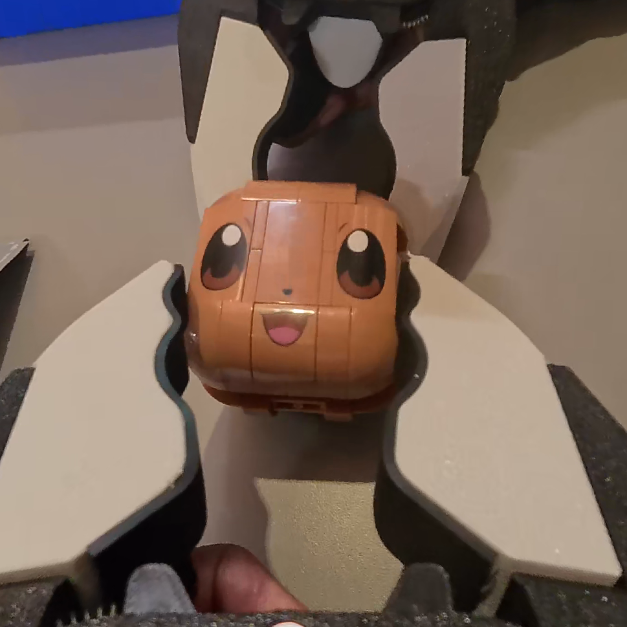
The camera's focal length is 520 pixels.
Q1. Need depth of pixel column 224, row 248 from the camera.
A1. The distance between the lens and pixel column 224, row 248 is 0.134 m.

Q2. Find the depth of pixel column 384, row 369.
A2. From the viewpoint of this photo, pixel column 384, row 369 is 0.131 m away.

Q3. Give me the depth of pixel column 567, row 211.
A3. The depth of pixel column 567, row 211 is 0.211 m.

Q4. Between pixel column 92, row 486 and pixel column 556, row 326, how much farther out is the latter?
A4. The depth gap between pixel column 92, row 486 and the farther pixel column 556, row 326 is 0.120 m.

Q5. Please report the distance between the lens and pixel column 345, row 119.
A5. From the viewpoint of this photo, pixel column 345, row 119 is 0.254 m away.

